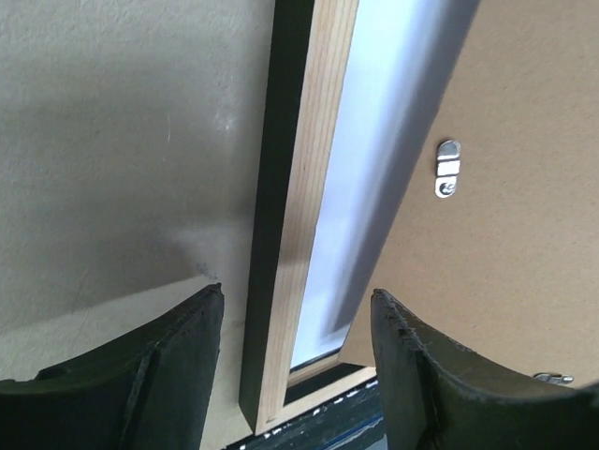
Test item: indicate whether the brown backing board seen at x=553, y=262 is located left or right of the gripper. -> Should be right.
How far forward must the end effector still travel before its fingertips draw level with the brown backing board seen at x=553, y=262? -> 0.034 m more.
